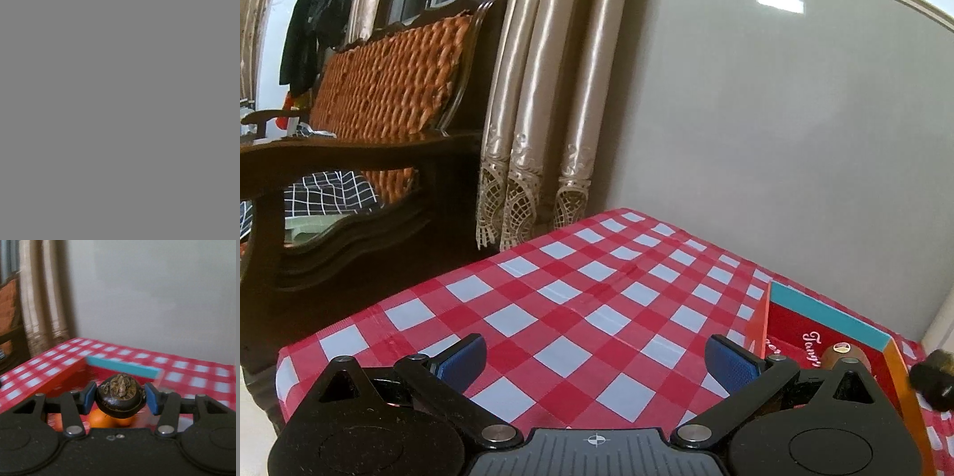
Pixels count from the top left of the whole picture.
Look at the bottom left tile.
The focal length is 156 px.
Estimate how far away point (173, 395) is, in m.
0.09
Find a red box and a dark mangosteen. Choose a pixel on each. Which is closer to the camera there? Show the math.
Red box: pixel (66, 376), depth ≈ 27.4 cm
Dark mangosteen: pixel (120, 402), depth ≈ 10.9 cm
Compare the depths: 10.9 < 27.4
Closer to the camera: dark mangosteen
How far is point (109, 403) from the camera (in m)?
0.11
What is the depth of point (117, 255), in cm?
42.9
